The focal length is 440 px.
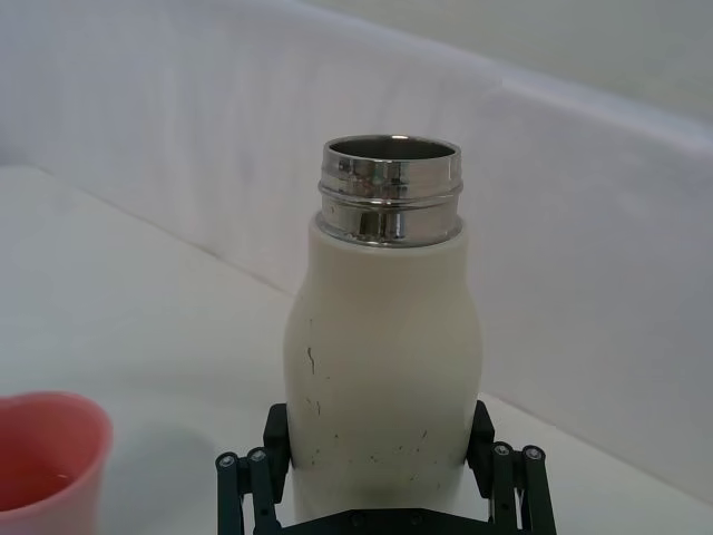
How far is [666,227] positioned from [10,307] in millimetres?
557

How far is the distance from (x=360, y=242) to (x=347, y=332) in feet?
0.085

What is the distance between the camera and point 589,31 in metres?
0.356

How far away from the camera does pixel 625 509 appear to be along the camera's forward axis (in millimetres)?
371

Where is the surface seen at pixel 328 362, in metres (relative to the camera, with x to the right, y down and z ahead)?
(-0.009, 0.025, 0.126)

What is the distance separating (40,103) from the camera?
571 mm

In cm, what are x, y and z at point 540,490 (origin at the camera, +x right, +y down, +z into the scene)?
(5.7, 6.9, 13.8)

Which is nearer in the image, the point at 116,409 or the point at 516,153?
the point at 116,409

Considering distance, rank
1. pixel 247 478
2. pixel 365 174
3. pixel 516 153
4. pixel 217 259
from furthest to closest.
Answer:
pixel 217 259 → pixel 516 153 → pixel 247 478 → pixel 365 174

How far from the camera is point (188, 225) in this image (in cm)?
54.4

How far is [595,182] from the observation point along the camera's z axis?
0.351m

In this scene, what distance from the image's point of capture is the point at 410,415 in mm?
129

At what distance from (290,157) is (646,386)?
402 millimetres

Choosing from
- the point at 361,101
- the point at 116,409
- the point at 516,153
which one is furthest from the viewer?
the point at 361,101

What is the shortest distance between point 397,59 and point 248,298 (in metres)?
0.290

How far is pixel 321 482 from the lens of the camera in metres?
0.145

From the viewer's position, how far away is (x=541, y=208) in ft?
1.227

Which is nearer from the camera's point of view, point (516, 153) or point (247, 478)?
point (247, 478)

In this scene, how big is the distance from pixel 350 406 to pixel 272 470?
4.2 cm

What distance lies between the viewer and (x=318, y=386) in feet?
0.429

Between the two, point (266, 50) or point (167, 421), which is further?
point (266, 50)

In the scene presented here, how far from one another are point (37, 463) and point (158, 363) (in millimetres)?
145

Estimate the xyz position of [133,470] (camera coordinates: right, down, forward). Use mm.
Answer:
(-150, 130, 288)
